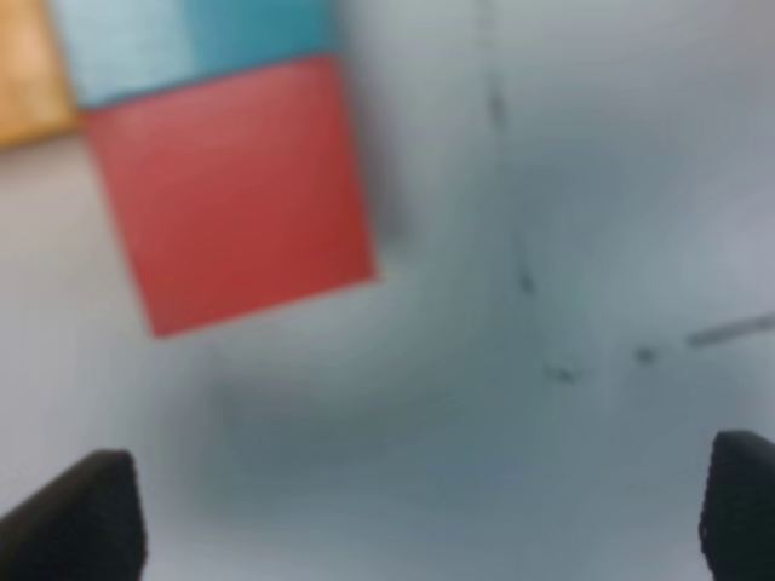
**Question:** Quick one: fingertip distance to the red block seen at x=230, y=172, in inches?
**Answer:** 2.3

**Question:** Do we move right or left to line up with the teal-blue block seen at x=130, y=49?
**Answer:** left

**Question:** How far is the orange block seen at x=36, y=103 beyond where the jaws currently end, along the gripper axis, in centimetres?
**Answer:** 2.5

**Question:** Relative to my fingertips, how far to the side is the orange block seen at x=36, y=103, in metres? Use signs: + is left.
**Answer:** 0.059

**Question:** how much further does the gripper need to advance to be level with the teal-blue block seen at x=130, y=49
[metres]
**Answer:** 0.028

